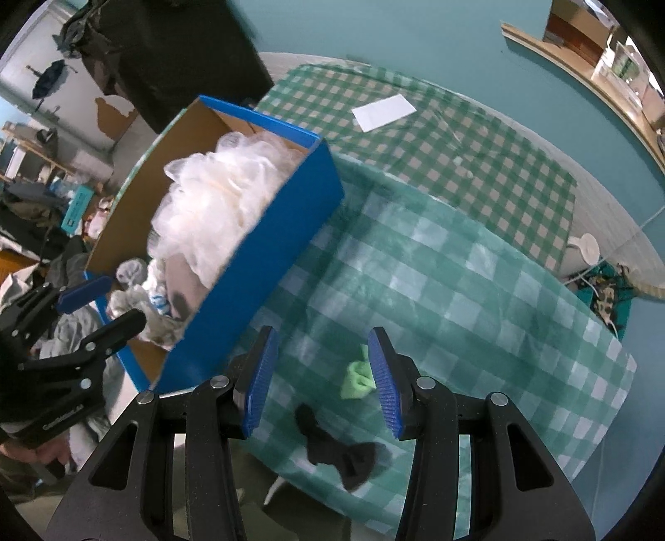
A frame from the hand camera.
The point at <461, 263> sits 25.0 cm from the camera.
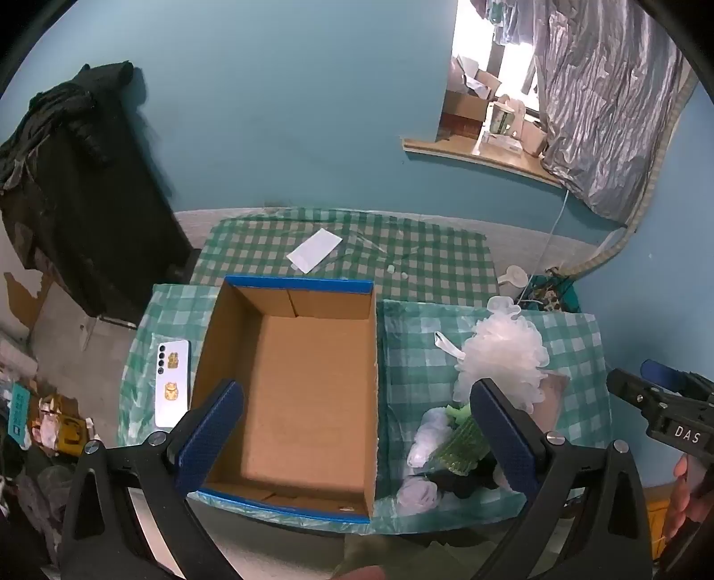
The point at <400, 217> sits 103.5 cm from the camera.
